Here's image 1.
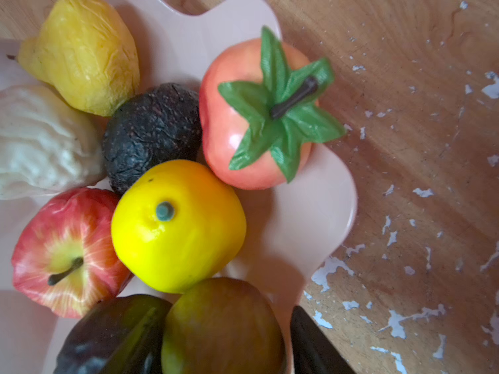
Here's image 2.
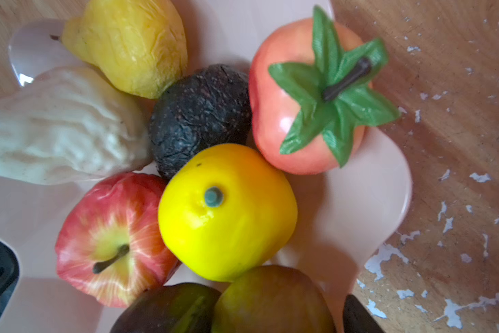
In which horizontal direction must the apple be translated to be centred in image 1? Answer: right
